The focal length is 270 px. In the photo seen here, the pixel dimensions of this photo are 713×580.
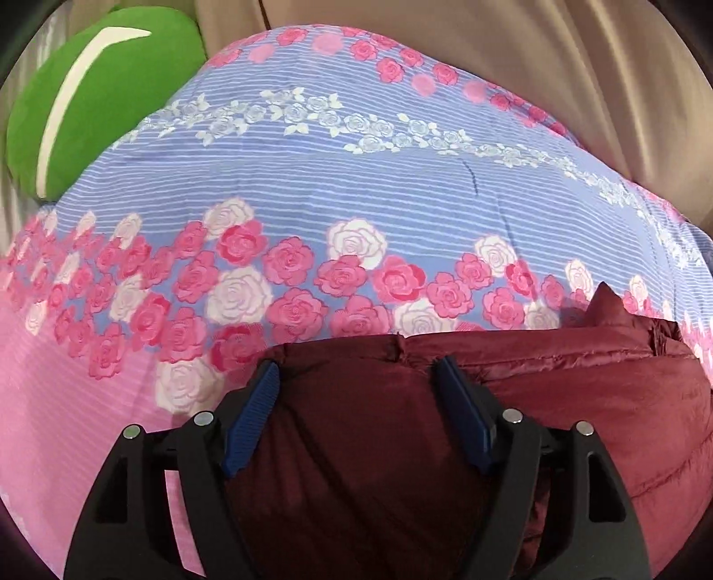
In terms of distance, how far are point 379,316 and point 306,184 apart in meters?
0.11

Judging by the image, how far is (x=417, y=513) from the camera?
0.07m

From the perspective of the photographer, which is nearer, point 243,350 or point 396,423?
point 396,423

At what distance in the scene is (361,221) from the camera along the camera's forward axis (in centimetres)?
18.3

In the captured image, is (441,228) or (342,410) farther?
(441,228)

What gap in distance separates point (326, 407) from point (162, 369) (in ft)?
0.30

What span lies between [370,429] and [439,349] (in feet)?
0.17

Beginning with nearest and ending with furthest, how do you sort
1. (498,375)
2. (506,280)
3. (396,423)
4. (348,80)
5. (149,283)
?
(396,423), (498,375), (149,283), (506,280), (348,80)

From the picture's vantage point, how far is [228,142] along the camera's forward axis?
20.8 centimetres

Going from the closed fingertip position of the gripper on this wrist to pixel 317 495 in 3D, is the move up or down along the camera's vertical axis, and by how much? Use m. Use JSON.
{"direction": "down", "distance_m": 0.039}

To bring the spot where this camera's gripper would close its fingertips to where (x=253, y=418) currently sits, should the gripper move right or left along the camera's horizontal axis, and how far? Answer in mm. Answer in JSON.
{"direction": "left", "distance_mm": 35}

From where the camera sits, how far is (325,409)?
3.98 inches

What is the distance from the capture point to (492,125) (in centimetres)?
25.6

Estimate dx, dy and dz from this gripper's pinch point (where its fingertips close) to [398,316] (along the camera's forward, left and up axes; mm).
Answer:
(22, -24, 20)

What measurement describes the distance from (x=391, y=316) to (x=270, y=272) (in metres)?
0.07

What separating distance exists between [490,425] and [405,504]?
4.0cm

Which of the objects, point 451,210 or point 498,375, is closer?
point 498,375

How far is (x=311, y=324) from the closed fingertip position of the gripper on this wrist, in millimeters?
31

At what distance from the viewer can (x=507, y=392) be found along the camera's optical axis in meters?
0.11

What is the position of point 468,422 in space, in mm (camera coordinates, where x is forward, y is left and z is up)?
(79, -38, -44)

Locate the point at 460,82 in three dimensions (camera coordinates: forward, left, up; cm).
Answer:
(25.7, -13.5, 26.7)

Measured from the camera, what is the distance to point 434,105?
0.830 feet

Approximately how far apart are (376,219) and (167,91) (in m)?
0.34

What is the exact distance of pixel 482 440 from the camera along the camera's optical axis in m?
0.07

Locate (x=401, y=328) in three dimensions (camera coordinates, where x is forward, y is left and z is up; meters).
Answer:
(0.149, -0.025, -0.021)

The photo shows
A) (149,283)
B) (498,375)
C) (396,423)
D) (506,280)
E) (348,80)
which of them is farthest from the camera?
(348,80)

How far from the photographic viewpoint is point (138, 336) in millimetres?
121
